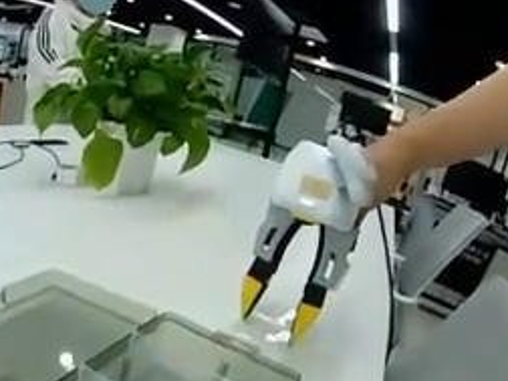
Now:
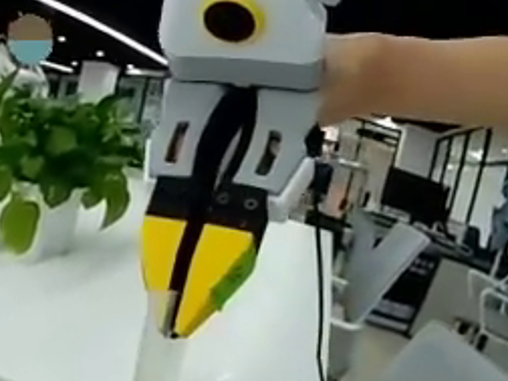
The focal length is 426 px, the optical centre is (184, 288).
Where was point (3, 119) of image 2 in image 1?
[89, 62]
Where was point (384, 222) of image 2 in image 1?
[443, 206]
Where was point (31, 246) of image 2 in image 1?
[112, 182]
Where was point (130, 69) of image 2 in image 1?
[198, 34]
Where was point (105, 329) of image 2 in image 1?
[184, 260]
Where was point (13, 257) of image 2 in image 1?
[93, 191]
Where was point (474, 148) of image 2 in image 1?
out of view
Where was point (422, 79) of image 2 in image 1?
moved
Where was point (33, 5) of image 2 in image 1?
out of view
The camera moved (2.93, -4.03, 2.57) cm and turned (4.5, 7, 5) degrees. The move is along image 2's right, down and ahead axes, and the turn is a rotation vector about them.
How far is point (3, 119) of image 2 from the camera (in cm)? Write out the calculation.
In image 1: (89, 62)
Lens distortion: too large to triangulate
Depth ≈ 63.7 cm
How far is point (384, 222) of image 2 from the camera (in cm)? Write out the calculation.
In image 1: (443, 206)
Lens distortion: too large to triangulate
Depth ≈ 308.1 cm
